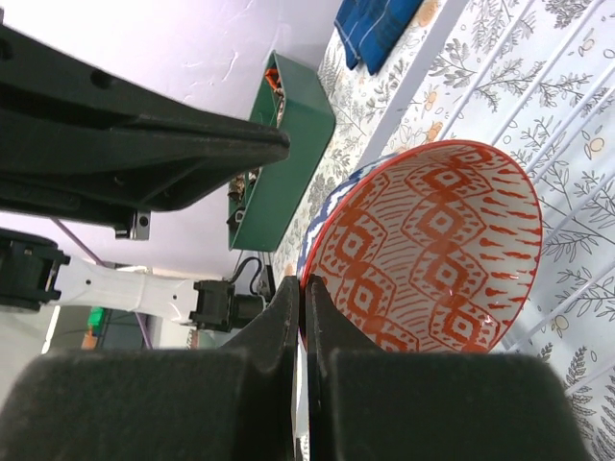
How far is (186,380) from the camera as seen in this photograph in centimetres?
3.3

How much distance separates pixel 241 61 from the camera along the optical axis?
0.688 meters

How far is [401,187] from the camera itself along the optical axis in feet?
0.553

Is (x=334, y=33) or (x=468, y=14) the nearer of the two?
(x=468, y=14)

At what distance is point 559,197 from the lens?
8.62 inches

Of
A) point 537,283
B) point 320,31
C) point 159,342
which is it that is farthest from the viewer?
point 159,342

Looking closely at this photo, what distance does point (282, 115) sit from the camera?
51.2cm

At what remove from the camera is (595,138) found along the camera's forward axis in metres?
0.207

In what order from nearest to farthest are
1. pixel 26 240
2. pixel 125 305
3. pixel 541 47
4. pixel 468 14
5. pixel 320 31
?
1. pixel 541 47
2. pixel 468 14
3. pixel 26 240
4. pixel 125 305
5. pixel 320 31

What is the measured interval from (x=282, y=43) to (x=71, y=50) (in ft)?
1.171

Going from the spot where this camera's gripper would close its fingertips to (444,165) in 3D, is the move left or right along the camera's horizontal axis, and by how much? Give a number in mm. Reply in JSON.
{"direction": "right", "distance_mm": 59}

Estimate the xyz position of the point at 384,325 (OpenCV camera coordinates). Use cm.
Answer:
(3.8, 4.4, 18.5)

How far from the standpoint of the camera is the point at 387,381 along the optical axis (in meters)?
0.033

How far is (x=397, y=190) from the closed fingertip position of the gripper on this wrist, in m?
0.060

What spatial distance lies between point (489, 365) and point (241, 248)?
2.129 feet

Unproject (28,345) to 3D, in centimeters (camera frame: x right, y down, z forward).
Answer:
(-180.1, 71.3, 240.4)

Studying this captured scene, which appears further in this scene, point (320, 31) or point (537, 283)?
point (320, 31)

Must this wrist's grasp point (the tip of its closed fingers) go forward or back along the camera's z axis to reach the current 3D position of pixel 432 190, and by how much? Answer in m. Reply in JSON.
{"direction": "forward", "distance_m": 0.023}

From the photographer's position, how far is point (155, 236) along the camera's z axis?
35.60 inches

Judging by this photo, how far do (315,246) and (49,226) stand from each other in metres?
0.851

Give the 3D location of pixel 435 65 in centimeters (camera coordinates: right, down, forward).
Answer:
(12.0, -15.9, 35.3)

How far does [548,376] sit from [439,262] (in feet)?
0.539

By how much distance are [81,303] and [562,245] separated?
1.778 feet

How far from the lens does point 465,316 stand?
0.191 meters

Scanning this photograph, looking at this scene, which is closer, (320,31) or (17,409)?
(17,409)

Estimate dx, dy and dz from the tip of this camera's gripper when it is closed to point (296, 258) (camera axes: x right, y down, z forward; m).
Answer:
(-0.017, 0.019, 0.451)

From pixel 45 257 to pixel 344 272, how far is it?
17.83 inches
